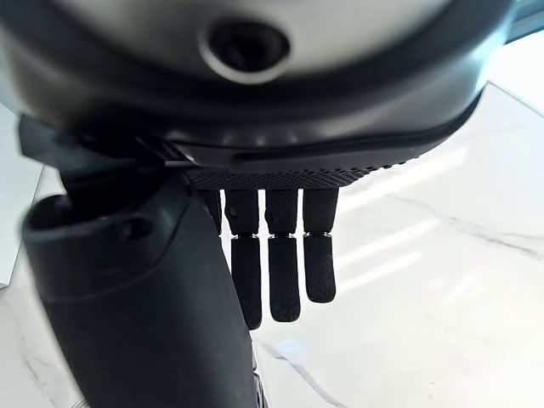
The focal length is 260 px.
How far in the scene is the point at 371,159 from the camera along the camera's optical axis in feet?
0.227

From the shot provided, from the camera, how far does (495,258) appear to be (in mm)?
460

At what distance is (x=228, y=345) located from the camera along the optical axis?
2.69 inches

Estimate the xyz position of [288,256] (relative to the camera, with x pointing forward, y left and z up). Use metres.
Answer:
(0.147, -0.010, -0.024)

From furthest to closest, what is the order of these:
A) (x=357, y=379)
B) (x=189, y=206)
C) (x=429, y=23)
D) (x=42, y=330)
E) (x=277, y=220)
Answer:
1. (x=42, y=330)
2. (x=357, y=379)
3. (x=277, y=220)
4. (x=189, y=206)
5. (x=429, y=23)

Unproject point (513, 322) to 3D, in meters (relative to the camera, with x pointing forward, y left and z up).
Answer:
(0.428, -0.407, -0.182)

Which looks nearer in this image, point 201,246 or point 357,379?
point 201,246

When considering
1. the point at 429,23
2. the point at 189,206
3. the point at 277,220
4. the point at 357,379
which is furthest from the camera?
the point at 357,379

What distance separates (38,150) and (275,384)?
21.67 inches

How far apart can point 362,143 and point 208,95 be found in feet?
0.126

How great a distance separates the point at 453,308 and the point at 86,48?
22.61 inches

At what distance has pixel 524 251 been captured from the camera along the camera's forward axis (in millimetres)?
453

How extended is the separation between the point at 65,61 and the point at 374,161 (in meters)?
0.070

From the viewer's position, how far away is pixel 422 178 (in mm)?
525

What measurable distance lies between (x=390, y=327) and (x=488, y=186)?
0.329 meters

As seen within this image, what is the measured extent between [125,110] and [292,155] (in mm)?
38

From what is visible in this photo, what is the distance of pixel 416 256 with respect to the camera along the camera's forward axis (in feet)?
1.609

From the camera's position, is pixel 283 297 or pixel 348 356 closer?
pixel 283 297

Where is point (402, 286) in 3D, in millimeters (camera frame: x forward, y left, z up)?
(484, -246, -135)

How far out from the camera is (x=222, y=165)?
64mm

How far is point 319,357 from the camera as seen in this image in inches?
19.08

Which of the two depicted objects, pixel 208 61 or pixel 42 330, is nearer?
pixel 208 61

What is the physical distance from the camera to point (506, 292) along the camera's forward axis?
441 millimetres
